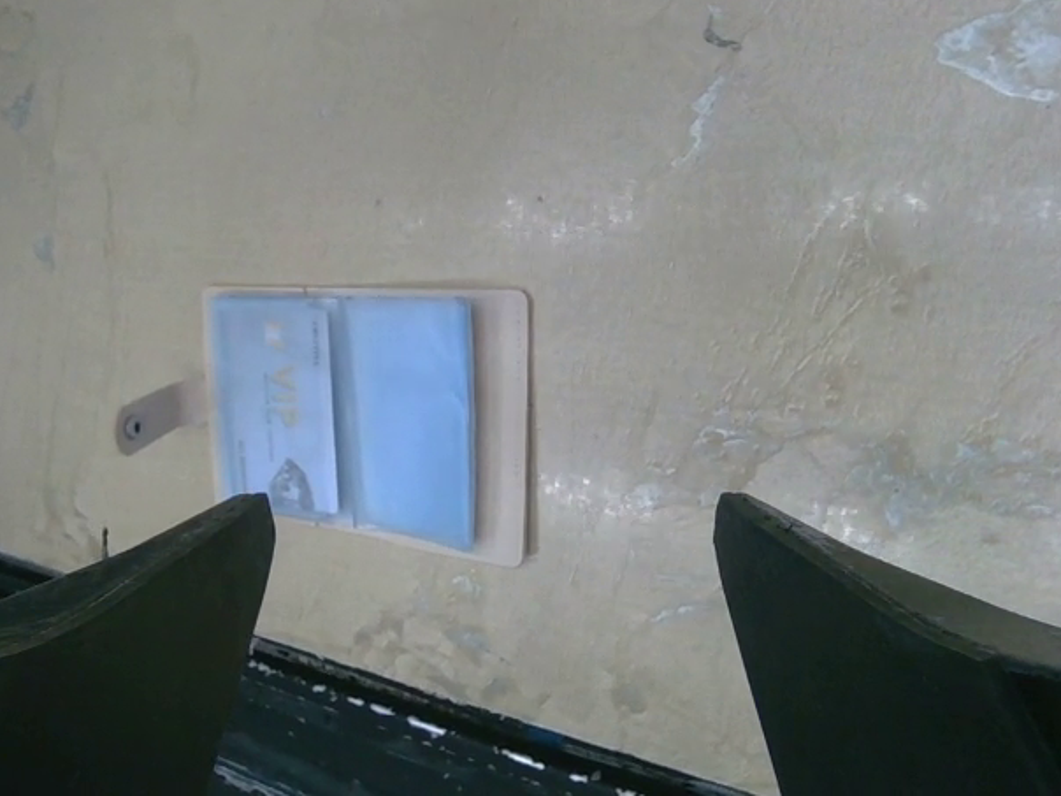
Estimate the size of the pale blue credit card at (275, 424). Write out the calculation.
Real size ≈ 9.4 cm
Edges: (268, 297), (280, 511)
Size in the image = √((280 − 268)² + (511 − 297)²) = 214 px
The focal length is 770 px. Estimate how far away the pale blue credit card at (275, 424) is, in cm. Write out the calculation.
Depth = focal length × real size ÷ size in the image = 770 × 9.4 ÷ 214 = 33.8 cm
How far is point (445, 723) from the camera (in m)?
0.324
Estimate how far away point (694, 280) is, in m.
0.252
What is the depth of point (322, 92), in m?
0.303
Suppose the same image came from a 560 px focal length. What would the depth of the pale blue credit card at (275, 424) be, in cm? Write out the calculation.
Depth = focal length × real size ÷ size in the image = 560 × 9.4 ÷ 214 = 24.6 cm
